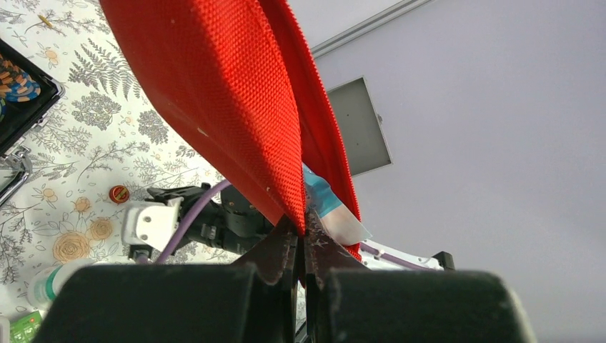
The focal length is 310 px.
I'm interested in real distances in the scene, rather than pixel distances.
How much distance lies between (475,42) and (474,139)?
0.255 meters

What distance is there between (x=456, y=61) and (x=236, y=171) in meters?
0.890

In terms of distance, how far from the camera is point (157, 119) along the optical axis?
0.536 metres

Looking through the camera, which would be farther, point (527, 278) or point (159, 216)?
point (527, 278)

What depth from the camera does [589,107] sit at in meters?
0.719

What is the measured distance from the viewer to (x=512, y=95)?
77.9cm

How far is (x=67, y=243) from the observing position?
1.204 ft

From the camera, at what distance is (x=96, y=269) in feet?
0.111

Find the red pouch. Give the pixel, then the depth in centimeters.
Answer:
[214, 93], 8.2 centimeters

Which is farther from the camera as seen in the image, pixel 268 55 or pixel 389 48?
pixel 389 48

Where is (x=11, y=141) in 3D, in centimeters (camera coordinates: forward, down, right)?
(31.6, -3.4, -30.5)

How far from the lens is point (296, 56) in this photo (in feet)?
0.309

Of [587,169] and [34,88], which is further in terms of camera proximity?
[587,169]

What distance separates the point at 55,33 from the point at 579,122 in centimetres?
105.6

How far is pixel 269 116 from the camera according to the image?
0.294 ft

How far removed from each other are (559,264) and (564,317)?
0.138m

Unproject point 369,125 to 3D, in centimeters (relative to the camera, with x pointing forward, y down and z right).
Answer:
(83.2, -13.4, 17.5)

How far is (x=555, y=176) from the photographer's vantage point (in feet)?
2.480
